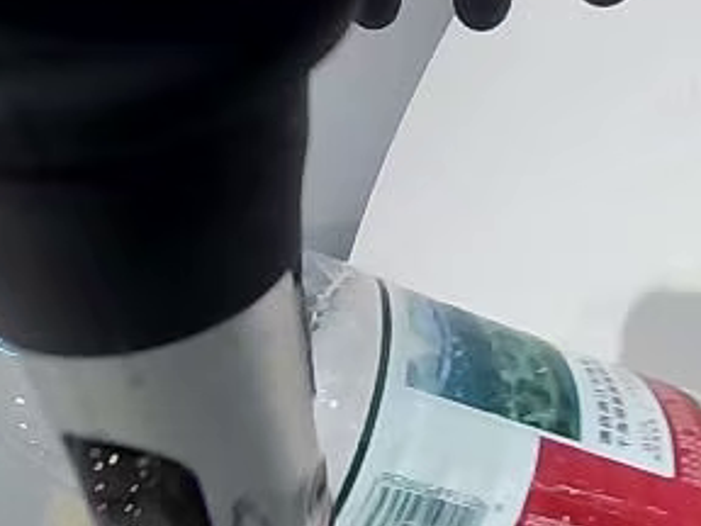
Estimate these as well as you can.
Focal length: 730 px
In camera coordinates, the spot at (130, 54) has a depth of four centimetres.
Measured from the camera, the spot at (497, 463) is fourteen centimetres away.
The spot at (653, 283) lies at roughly twenty-five centimetres from the camera.
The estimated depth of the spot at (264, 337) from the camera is six centimetres.
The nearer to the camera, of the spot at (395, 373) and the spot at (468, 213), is the spot at (395, 373).
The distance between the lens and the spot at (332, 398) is thirteen centimetres.
